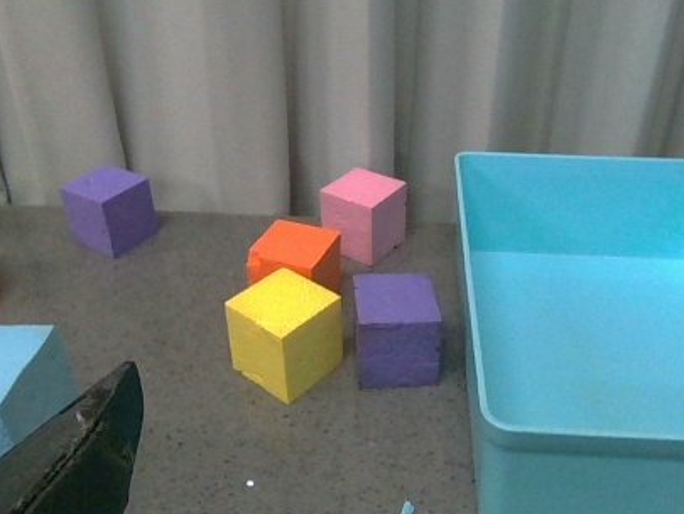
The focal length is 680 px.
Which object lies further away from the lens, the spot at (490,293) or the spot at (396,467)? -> the spot at (490,293)
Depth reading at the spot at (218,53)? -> around 62.1 cm
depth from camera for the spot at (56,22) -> around 60.3 cm
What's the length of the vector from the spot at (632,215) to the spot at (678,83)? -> around 15.9 cm
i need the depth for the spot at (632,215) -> around 62.0 cm
